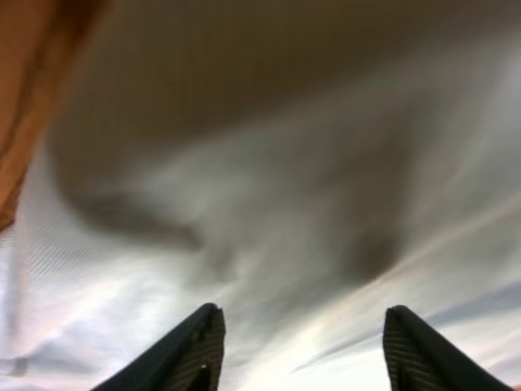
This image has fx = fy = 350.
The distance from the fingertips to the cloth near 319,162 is 43 mm.
